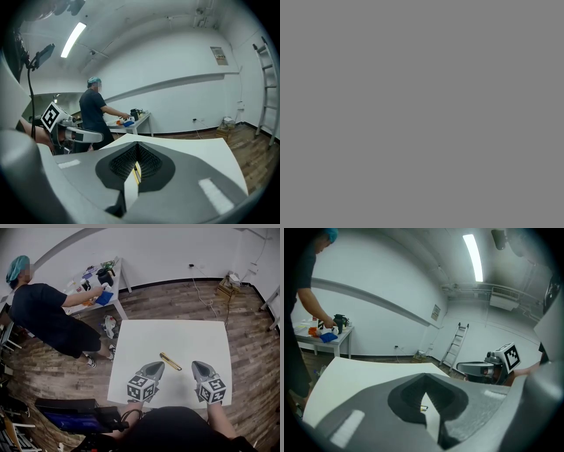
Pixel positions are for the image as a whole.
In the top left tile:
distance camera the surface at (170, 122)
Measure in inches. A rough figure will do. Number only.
66
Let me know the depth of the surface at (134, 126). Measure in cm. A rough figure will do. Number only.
102
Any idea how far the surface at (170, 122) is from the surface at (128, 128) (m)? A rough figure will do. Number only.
1.19
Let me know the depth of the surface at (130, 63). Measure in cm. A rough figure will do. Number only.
171
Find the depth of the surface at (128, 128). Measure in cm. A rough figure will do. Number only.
105
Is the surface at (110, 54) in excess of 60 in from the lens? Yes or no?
yes
